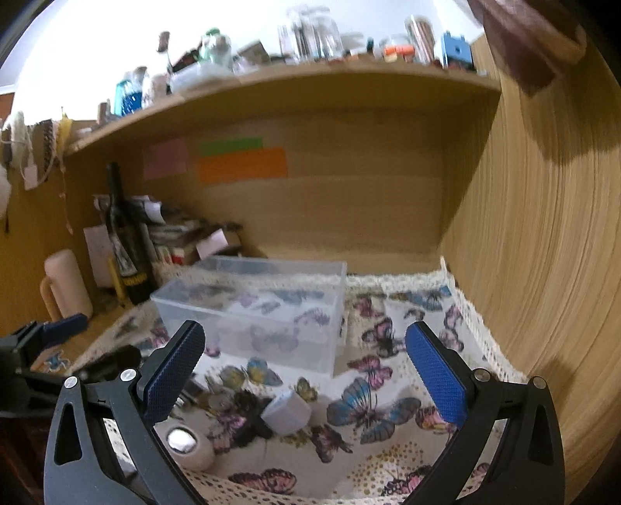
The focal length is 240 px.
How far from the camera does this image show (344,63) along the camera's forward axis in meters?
0.19

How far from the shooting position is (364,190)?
447 mm

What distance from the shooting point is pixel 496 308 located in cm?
23.0

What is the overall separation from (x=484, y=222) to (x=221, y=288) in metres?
0.47

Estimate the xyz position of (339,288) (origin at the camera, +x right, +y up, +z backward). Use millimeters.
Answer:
(44, -38, -298)

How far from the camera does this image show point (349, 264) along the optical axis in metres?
0.51

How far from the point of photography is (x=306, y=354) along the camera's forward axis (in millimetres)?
253

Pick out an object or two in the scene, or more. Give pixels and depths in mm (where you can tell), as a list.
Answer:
- wooden side wall (543, 233)
- black hair clip (248, 412): 200 mm
- round lens (190, 447)
- clear plastic box (264, 303)

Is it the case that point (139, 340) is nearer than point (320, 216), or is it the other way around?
point (139, 340)

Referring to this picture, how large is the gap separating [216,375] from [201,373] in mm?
21

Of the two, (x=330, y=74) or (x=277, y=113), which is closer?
(x=330, y=74)

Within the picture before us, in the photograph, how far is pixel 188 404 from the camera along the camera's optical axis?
211 millimetres

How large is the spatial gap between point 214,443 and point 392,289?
0.37 metres

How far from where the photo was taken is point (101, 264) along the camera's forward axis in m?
0.41

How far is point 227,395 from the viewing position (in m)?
0.23

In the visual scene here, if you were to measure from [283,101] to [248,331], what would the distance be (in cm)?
33.1

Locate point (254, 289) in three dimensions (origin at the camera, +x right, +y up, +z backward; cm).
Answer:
(-9.7, -5.9, -45.4)

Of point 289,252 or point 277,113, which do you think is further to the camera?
point 289,252
